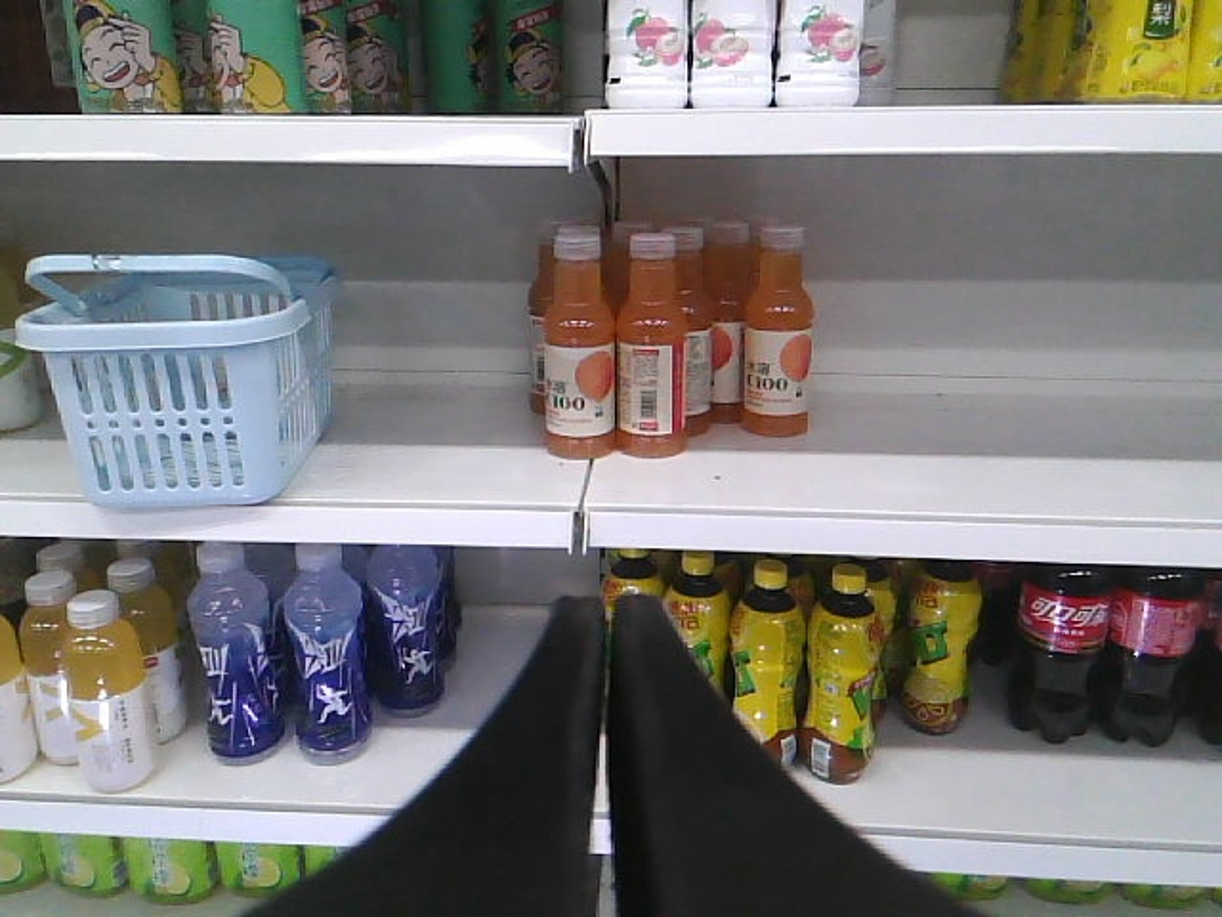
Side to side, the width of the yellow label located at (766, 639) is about 55 millimetres.
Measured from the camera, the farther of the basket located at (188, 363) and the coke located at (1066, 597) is the coke.
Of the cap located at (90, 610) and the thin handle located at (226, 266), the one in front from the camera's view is the thin handle.
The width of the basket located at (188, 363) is 232 millimetres.
